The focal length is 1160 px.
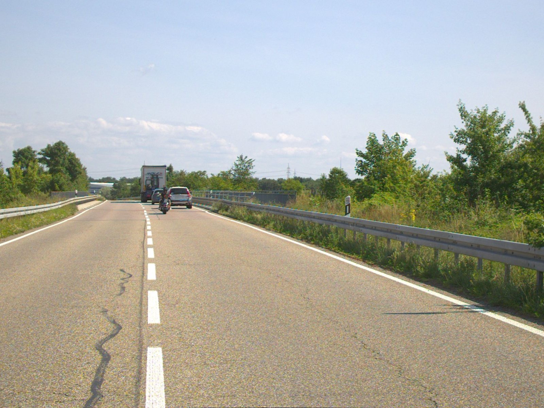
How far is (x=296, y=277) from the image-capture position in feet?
62.9

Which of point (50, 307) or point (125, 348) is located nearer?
point (125, 348)

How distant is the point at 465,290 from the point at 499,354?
235 inches

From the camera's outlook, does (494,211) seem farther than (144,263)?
Yes

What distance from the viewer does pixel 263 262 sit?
22796mm

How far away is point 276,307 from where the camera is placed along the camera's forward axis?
14.6 m

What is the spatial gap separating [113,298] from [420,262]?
627cm

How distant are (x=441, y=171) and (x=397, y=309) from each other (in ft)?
133

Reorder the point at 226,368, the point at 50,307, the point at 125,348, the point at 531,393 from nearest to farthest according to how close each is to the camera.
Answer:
the point at 531,393 → the point at 226,368 → the point at 125,348 → the point at 50,307

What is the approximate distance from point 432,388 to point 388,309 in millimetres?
5642

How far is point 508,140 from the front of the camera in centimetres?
3970

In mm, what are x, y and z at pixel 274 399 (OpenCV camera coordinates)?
(17, 1386, 8313)

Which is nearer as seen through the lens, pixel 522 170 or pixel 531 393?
pixel 531 393

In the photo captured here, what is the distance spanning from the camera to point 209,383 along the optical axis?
8871 mm

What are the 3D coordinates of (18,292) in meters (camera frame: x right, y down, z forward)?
(-3.57, 1.23, 16.35)

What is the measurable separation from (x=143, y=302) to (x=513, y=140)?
2977 centimetres

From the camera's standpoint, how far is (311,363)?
9.95m

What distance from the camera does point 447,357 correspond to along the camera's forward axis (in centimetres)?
1041

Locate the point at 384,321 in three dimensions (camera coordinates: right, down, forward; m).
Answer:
(1.26, 1.31, 13.07)

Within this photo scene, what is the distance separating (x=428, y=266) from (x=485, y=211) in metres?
17.3

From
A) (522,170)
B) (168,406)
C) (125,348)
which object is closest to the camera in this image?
(168,406)

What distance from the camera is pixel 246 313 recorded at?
547 inches

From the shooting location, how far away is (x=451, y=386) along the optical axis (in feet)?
29.0
